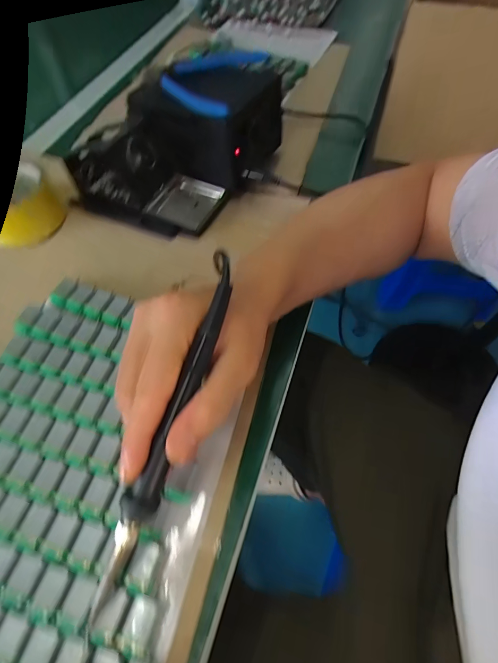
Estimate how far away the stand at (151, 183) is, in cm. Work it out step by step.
Edges: (83, 143), (200, 235)
Physical size ~ 15.8 cm
Size in the image = sqrt((200 - 83)**2 + (235 - 143)**2) = 149 px
Focal length ~ 350 px
Depth = focal length * physical size / size in the image = 350 * 15.8 / 149 = 37.1 cm
